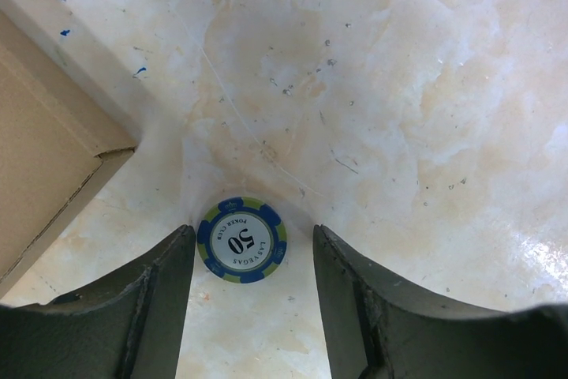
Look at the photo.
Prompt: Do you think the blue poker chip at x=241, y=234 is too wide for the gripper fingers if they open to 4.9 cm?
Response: nope

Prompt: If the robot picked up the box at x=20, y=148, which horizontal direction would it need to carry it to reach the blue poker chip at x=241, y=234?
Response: right

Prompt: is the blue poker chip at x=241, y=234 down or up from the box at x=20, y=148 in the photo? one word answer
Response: down

